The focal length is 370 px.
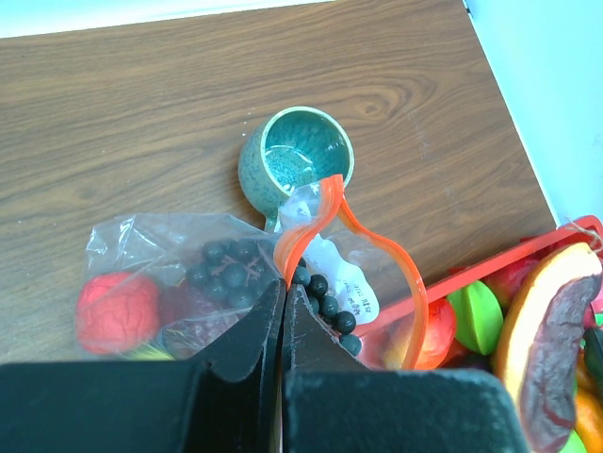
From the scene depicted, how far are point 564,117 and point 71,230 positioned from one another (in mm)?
678

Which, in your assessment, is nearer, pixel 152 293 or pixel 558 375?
pixel 152 293

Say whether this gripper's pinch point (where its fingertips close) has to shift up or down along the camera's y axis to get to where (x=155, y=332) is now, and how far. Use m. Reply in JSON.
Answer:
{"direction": "down", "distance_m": 0.059}

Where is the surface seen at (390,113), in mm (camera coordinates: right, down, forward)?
(110, -154, 487)

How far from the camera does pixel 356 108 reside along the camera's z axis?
0.468m

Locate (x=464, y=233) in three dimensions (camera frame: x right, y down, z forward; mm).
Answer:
(214, 6, 501)

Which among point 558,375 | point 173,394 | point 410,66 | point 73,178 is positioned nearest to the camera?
point 173,394

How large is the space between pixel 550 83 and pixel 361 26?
316 mm

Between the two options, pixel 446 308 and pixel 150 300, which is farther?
pixel 446 308

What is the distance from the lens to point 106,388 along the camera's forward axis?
3.2 cm

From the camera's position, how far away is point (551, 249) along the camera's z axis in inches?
18.17

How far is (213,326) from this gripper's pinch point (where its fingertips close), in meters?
0.174

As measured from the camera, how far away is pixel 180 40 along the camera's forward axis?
1.296 ft

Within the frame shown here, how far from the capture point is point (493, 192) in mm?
536

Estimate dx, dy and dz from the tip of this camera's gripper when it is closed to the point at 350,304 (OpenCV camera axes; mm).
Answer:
(44, 38, 159)

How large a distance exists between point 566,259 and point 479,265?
107 mm

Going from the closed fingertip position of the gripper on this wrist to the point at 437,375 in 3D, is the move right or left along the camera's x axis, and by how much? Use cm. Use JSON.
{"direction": "right", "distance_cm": 2.0}

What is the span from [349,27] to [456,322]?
395mm

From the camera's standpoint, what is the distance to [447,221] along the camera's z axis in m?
0.493

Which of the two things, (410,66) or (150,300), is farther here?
(410,66)

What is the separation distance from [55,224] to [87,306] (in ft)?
0.312

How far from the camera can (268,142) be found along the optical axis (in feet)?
1.305

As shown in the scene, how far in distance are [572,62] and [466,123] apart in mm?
174

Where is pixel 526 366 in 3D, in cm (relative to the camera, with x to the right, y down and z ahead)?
(22.6, 14.2, 37.6)

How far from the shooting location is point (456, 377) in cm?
3.3

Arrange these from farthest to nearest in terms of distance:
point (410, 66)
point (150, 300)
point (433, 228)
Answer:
point (410, 66) > point (433, 228) > point (150, 300)

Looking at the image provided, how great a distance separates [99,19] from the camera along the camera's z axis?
1.200 ft
